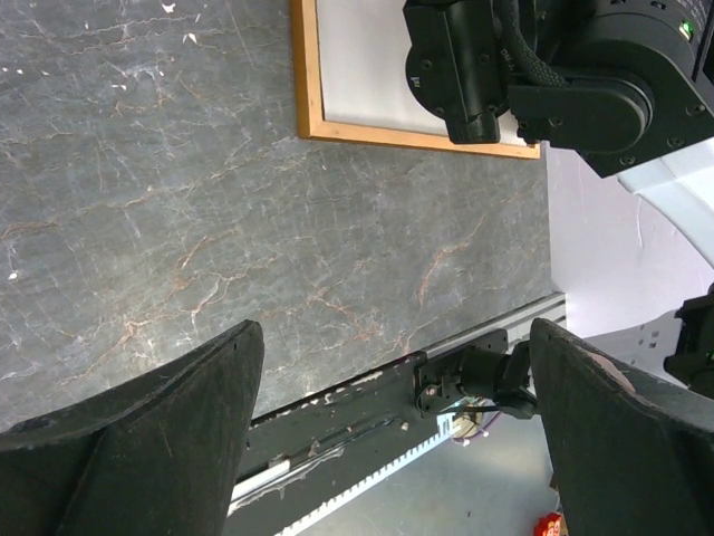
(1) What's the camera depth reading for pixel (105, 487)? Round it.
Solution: 3 inches
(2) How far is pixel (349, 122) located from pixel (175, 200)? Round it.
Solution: 8 inches
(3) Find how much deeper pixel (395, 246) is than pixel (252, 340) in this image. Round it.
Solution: 17 inches
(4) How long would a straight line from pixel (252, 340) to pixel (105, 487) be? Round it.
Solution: 3 inches
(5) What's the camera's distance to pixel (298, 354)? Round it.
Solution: 19 inches
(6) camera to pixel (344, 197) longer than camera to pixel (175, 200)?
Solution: yes
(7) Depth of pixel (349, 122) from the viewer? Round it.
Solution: 20 inches
